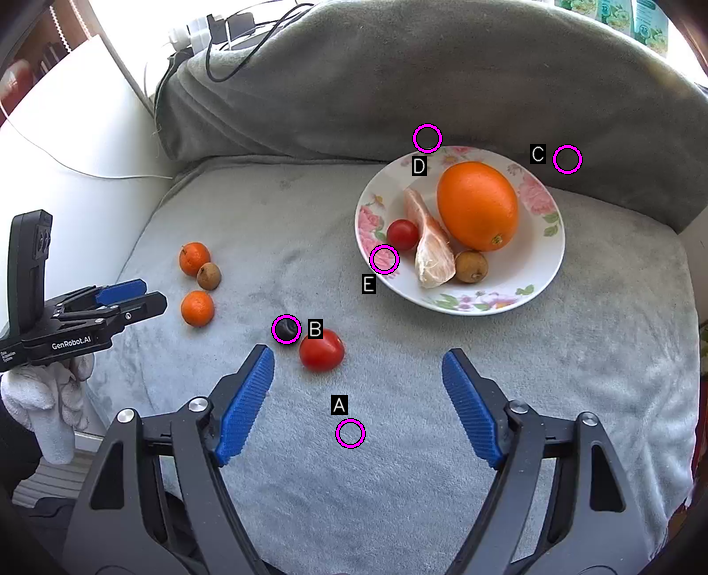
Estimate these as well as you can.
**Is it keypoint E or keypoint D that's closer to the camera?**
Keypoint E

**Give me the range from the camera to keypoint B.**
208 millimetres

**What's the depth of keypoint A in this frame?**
169 millimetres

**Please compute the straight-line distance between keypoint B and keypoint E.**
94 millimetres

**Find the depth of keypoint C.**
192 millimetres

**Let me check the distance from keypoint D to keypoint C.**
151 millimetres

